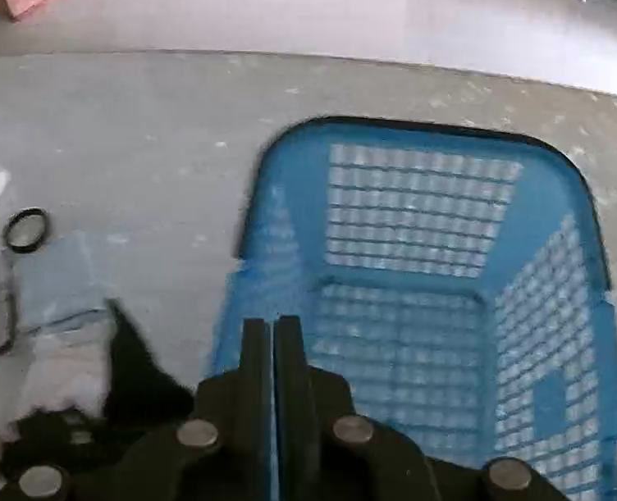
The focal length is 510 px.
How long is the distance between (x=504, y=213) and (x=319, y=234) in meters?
0.116

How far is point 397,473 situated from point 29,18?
173.3 cm

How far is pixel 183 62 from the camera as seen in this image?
1.628ft

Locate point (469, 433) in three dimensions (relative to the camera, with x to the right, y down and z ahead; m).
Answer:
(0.104, 0.118, 0.298)

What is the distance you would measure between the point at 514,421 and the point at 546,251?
99 mm

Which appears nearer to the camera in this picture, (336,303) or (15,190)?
(336,303)

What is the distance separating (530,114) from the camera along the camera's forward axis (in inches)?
17.54

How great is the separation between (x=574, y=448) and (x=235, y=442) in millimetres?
185

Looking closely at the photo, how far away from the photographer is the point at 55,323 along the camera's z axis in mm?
340

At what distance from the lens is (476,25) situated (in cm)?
120.5

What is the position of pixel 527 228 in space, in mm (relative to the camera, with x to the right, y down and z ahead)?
(129, -11, 276)

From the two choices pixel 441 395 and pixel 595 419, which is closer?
pixel 595 419

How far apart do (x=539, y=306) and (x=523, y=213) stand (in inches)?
2.13

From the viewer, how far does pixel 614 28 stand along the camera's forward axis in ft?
3.997

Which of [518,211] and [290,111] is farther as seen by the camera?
[290,111]

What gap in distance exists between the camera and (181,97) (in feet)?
1.535

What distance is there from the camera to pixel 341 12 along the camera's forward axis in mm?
1237

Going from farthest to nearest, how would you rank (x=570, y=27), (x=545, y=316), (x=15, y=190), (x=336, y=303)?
1. (x=570, y=27)
2. (x=15, y=190)
3. (x=336, y=303)
4. (x=545, y=316)

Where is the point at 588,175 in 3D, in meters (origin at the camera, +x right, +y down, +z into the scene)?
(0.256, -0.061, 0.405)

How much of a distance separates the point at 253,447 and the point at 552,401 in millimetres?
206

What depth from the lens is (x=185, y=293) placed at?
0.358 m

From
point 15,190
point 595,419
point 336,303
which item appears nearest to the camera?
point 595,419

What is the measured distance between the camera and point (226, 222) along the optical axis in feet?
1.279
